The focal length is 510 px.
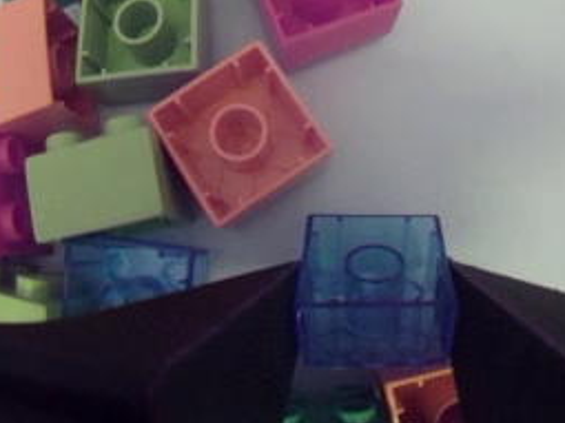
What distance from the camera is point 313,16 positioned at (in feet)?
0.393

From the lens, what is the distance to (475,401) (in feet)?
0.252

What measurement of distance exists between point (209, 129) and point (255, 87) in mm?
15

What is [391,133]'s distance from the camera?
132 millimetres

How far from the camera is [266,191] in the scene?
0.353ft

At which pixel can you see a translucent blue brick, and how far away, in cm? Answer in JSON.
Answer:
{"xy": [375, 289], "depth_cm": 10.4}

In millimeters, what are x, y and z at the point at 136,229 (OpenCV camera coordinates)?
(-34, 5, 115)

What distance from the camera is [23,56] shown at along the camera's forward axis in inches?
4.15

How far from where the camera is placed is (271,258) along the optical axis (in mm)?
131

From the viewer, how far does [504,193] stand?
5.10 inches

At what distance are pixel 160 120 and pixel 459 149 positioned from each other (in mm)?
79

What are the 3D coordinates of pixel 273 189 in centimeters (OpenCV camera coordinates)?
(-0.2, -0.5, 10.9)

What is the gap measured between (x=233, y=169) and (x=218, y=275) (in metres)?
0.031

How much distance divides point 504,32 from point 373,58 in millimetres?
42

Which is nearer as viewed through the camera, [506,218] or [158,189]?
[158,189]

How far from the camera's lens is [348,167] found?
5.19 inches

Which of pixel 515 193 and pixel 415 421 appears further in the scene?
pixel 515 193
